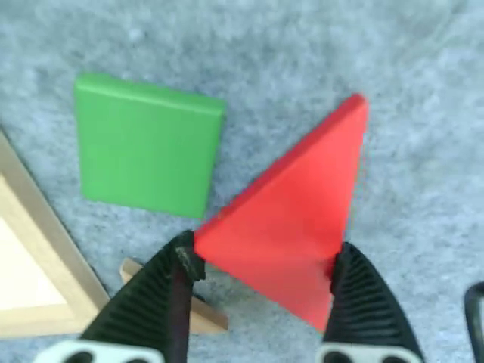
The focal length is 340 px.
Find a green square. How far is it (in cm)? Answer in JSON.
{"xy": [147, 144], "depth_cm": 8.6}
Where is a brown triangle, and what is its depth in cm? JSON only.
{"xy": [203, 311], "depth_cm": 13.0}
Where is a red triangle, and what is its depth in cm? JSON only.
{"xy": [291, 220], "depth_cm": 10.0}
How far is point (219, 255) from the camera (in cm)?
10.6
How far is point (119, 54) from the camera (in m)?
0.084
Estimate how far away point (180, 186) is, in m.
0.093
